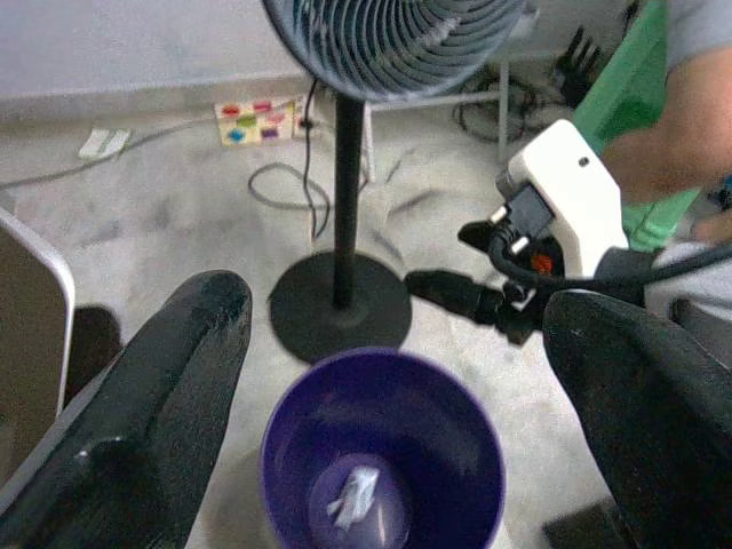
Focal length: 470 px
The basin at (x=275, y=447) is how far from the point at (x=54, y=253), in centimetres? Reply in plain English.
About 30.2 cm, straight-line.
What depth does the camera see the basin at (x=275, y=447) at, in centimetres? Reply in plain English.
It's about 51.7 cm away.
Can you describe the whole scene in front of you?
Your two black gripper fingers reach in from either side, with a purple container holding a crumpled white scrap between them. Behind it, a fan stands on a round black base on a pale floor, with loose cables and a colourful card near the wall. On the right there is a white and black robot arm, a green object and part of a person's arm.
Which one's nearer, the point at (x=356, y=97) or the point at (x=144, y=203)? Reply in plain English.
The point at (x=356, y=97) is the nearer one.
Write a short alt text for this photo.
A robot's black gripper fingers frame a purple container on a pale floor, with a standing fan behind it and another robot arm nearby.
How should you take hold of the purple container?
Grip it gently by the rim.
